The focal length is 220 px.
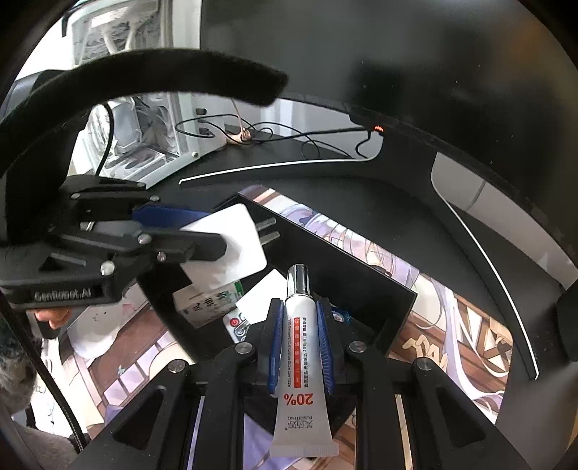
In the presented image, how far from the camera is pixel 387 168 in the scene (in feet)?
1.094

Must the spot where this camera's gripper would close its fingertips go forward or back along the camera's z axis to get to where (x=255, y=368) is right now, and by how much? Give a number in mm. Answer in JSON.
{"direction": "back", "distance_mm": 56}

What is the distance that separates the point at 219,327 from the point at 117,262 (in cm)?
12.6

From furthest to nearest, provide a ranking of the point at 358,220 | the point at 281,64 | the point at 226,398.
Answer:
1. the point at 358,220
2. the point at 281,64
3. the point at 226,398

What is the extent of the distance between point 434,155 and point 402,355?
282 mm

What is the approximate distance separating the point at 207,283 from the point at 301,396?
9.5cm

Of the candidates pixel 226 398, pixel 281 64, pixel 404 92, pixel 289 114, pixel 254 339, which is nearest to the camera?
pixel 226 398

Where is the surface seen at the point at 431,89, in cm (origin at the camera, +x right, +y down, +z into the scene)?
(10.5, -12.8, 11.7)

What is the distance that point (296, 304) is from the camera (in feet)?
0.378

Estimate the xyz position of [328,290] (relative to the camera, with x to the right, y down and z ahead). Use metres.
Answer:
(0.025, 0.034, 0.188)

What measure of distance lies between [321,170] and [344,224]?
0.411ft

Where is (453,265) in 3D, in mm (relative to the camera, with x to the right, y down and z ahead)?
(205, 18, 243)

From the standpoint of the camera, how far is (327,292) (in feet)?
0.626

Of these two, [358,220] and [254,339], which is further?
[358,220]

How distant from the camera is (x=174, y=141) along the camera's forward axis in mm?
356

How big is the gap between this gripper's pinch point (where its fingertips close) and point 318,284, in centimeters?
6.5

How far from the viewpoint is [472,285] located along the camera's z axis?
0.221 meters

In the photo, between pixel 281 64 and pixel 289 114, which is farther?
pixel 289 114

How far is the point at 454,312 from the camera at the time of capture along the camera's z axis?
198 mm

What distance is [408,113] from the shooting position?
144 mm

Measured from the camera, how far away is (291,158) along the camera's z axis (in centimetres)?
40.7

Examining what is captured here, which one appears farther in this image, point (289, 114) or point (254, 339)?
point (289, 114)

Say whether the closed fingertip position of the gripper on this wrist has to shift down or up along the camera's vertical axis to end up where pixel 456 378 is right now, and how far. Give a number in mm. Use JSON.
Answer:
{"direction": "down", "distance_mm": 87}

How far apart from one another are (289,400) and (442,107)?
0.217m

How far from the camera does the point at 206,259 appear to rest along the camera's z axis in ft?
0.410

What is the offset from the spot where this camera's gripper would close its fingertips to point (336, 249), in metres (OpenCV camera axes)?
(0.025, -0.038, 0.024)

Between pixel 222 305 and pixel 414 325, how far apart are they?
0.597ft
